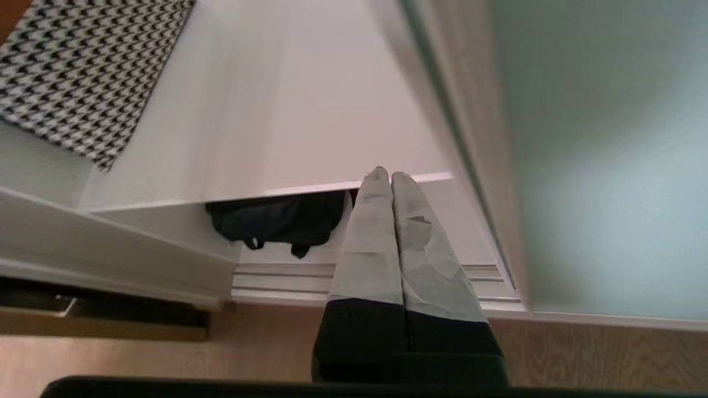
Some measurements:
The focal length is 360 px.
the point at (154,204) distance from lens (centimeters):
59
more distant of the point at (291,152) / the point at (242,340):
point at (242,340)
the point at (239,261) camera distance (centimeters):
107
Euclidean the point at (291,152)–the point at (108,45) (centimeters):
43
